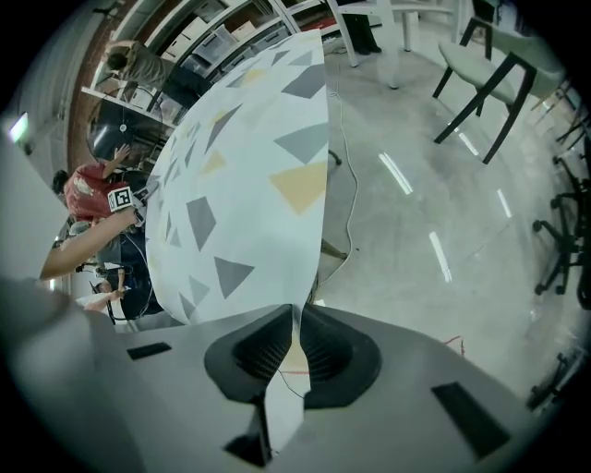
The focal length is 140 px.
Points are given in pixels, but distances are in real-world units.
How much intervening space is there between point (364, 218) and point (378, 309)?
18.22 inches

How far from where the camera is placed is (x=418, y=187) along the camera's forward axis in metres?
0.54

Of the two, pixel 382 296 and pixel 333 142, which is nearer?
pixel 382 296

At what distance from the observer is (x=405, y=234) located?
0.56 metres

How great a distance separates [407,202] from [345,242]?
371 millimetres

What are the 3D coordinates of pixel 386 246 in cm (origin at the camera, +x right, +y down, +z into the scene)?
(42.4, 5.2, 59.9)

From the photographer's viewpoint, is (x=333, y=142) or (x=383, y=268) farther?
(x=333, y=142)

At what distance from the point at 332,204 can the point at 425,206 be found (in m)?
0.47

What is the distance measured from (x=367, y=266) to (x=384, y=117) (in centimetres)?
89.2

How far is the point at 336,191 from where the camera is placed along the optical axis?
72.4 cm

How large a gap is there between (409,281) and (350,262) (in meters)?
0.30

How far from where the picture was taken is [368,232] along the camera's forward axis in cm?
63.9

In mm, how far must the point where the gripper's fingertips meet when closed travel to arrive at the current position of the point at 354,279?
637

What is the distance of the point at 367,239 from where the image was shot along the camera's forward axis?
638 millimetres

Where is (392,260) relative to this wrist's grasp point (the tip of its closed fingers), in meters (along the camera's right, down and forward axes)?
(0.458, 0.069, 0.473)

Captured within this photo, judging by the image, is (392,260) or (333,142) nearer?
(392,260)

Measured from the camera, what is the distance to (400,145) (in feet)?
1.91

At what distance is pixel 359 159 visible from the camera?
0.68 metres

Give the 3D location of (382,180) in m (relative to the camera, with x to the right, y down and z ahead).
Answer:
(0.438, -0.281, 0.625)

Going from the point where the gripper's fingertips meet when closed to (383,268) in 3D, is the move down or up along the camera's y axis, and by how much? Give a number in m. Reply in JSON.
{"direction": "down", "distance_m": 0.105}

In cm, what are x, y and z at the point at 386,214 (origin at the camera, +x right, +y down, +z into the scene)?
(43.3, -10.0, 61.0)

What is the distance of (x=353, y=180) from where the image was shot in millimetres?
689

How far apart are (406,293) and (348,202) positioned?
53.5 cm

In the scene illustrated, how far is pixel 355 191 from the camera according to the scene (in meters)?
0.68
